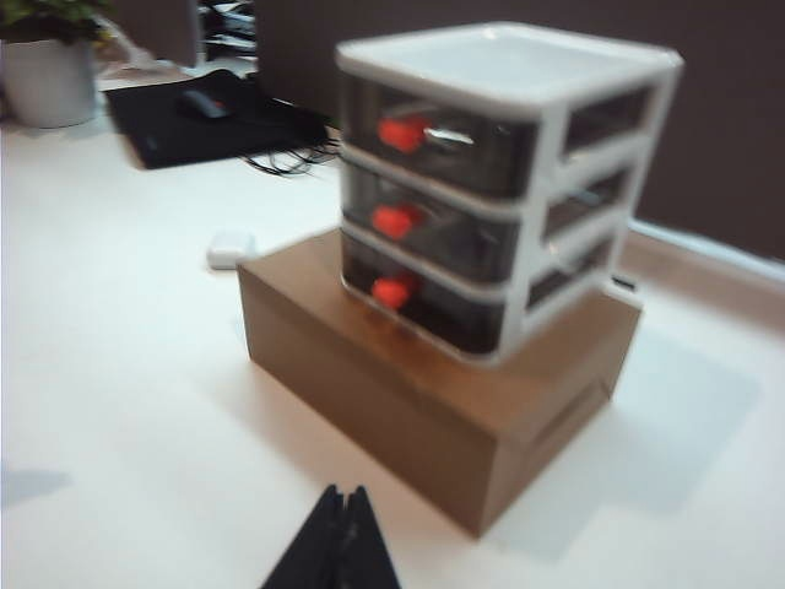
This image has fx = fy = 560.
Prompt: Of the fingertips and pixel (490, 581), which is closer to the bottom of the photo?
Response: Pixel (490, 581).

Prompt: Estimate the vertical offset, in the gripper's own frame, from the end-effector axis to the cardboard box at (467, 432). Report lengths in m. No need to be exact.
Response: 0.13 meters down.

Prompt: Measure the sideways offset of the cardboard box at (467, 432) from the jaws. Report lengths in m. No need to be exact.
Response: 0.04 meters to the right.

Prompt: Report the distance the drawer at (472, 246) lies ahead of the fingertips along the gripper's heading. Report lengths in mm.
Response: Around 194 millimeters.

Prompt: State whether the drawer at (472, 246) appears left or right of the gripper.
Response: Right.

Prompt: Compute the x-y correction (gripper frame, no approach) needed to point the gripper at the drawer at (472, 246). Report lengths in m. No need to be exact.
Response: 0.04 meters to the right, then 0.05 meters down.

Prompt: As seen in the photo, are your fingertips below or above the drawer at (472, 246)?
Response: Below.

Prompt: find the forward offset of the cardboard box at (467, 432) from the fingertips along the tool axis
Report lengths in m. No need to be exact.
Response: Around 0.15 meters.

